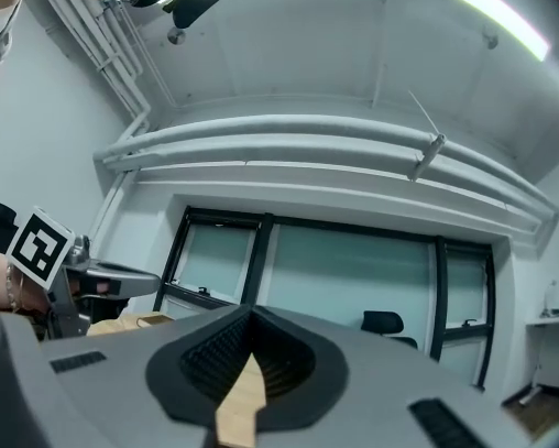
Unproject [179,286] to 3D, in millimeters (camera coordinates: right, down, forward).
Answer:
(-936, 602, 1354)

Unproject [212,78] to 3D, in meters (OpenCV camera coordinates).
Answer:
(-0.752, -1.766, 1.529)

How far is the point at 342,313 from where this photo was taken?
1.218 metres

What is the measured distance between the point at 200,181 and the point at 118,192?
0.937 metres

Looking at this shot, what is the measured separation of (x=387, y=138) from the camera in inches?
31.87

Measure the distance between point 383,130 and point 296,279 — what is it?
1.215 m

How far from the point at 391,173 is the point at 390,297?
99.6 centimetres

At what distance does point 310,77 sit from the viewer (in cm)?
147.9

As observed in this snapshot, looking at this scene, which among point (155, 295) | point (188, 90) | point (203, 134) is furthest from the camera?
point (188, 90)

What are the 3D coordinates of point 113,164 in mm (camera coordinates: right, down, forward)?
(-1826, -686, 1276)

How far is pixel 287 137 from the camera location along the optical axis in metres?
1.224

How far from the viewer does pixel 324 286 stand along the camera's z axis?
1319mm

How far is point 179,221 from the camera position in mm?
1548

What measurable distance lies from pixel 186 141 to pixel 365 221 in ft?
5.775

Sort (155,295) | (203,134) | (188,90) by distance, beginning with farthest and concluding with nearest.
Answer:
(188,90) > (155,295) > (203,134)

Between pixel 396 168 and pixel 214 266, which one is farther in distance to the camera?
pixel 214 266

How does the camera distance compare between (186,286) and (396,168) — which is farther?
(186,286)

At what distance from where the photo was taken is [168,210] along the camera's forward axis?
137.3cm

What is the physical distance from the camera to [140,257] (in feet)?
3.792

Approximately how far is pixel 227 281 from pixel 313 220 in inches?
37.24

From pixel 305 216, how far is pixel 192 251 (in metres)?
1.167

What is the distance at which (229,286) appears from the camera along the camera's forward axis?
1.374 meters

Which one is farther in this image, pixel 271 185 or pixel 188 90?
pixel 188 90
